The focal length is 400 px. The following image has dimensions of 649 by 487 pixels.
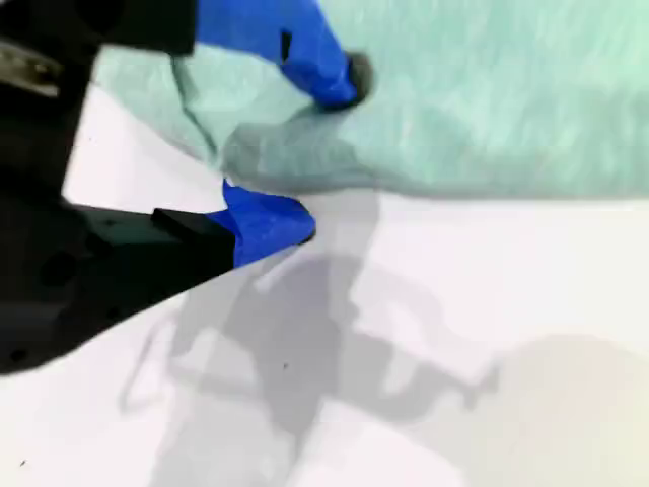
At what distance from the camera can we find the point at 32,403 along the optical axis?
166 mm

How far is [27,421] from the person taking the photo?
166 mm

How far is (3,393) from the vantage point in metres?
0.183
